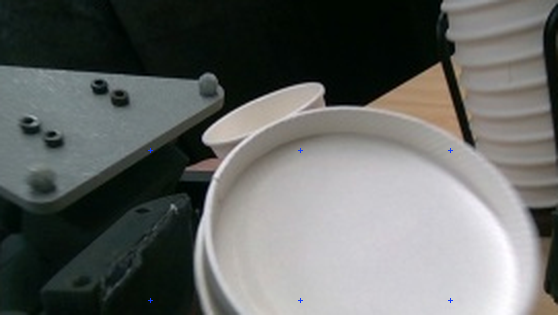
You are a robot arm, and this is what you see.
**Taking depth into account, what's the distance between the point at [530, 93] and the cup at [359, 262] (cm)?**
about 18.8 centimetres

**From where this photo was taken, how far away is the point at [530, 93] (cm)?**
about 21.8 centimetres

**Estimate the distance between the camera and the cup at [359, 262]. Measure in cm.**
about 7.9 centimetres

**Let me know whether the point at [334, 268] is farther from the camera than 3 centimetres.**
yes

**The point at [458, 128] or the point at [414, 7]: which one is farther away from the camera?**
the point at [414, 7]

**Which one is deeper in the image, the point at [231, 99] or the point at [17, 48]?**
the point at [231, 99]

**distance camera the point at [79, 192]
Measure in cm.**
about 10.3 centimetres

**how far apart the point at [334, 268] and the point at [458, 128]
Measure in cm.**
about 37.6 centimetres

